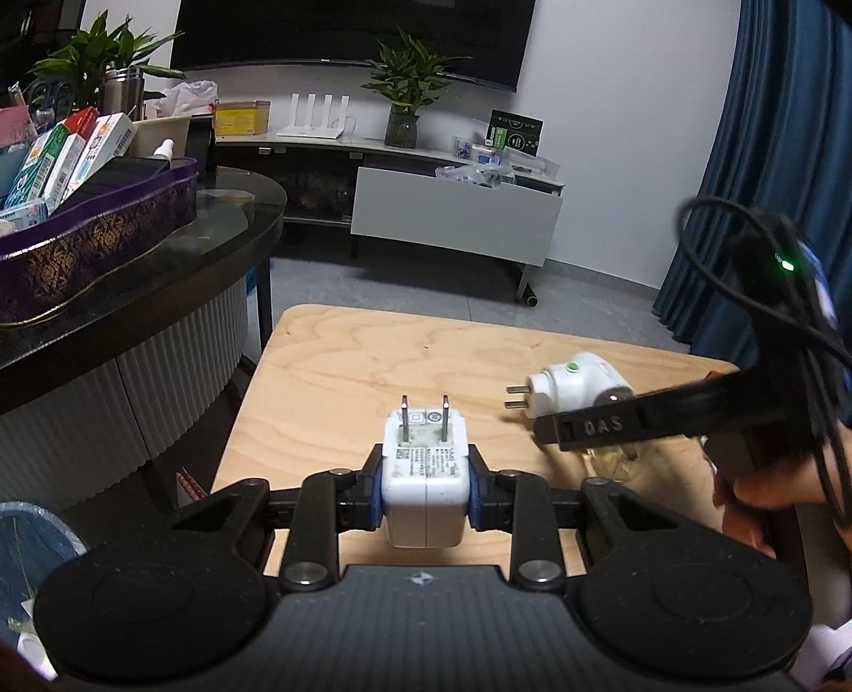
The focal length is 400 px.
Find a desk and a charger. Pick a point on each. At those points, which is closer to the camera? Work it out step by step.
Desk: at (373, 362), depth ≈ 29.8 cm
Charger: at (425, 482), depth ≈ 11.9 cm
Comparison: 11.9 < 29.8
Closer: charger
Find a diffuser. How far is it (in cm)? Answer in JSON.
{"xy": [578, 392], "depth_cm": 23.6}
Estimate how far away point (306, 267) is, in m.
1.269
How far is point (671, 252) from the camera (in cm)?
154.3
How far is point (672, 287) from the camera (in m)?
1.453
